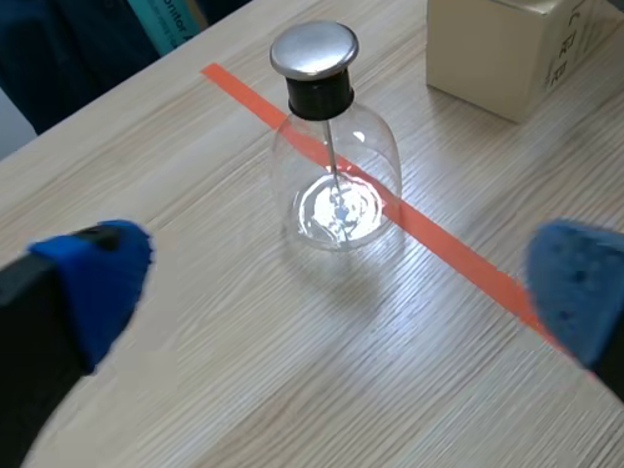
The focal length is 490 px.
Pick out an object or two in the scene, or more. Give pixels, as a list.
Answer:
- glass flask [336,196]

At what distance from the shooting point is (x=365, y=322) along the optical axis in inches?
13.15

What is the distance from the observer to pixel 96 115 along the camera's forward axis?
1.669 ft

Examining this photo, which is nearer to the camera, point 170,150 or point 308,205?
point 308,205

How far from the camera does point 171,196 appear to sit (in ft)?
1.402

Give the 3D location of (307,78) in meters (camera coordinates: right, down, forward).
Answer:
(-0.002, -0.082, 0.255)

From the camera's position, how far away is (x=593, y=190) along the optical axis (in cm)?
35.6

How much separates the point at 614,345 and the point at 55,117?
2.064ft

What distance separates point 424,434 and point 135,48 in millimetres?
505

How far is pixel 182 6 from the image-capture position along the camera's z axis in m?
0.591

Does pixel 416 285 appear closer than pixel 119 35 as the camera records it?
Yes

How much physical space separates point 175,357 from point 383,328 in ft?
0.481

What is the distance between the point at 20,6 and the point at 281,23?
293 millimetres

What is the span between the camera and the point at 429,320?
327mm

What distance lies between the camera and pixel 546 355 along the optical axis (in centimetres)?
30.2

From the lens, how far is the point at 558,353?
30.1cm

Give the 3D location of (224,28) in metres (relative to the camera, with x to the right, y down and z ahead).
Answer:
(-0.101, -0.237, 0.554)

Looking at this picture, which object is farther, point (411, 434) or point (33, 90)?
point (33, 90)
